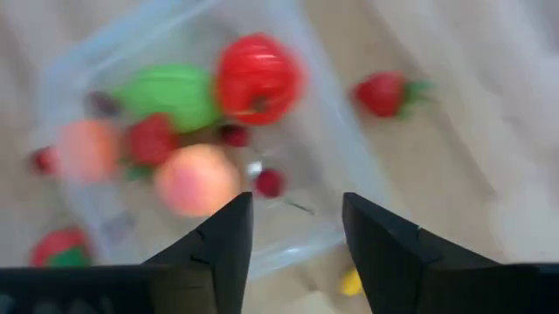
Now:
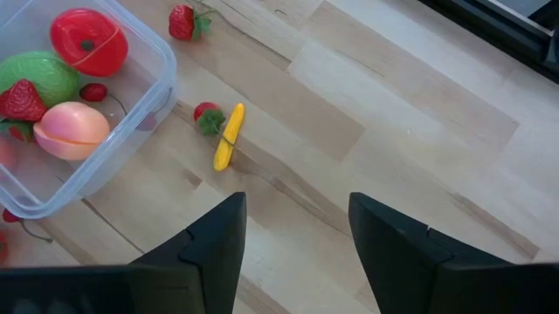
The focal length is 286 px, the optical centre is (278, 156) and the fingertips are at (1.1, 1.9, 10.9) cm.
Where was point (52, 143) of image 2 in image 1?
[172, 197]
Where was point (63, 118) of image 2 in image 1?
[193, 176]
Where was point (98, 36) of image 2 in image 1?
[272, 90]
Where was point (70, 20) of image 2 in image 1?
[248, 66]
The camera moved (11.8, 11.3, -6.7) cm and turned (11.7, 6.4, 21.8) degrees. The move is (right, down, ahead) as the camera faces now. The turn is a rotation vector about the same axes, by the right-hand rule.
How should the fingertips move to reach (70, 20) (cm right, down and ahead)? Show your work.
Match in image 1: (248, 66)
Lens distortion: small
Corrected for the turn = (248, 66) rotated by (-11.7, -6.4, -21.8) degrees = (197, 148)
Shift in y = 148 − 20 = 128 px
Pixels from centre = 148 − 156 = -8 px
Depth = (focal length × move down − pixels from centre × move ahead) ÷ shift = (286 × 11.3 − (-8) × (-6.7)) ÷ 128 = (3231.8 − 53.6) ÷ 128 = 3178.2 ÷ 128 = 24.8 cm
Right of the camera ≈ -18.4 cm
Down from the camera ≈ -12.0 cm
Offset = (right, down, depth) − fingertips = (-18.4, -12.0, 24.8) − (1.1, 1.9, 10.9) = (-19.5, -13.9, 13.9) cm
Would closing now pinch that exact spot? no
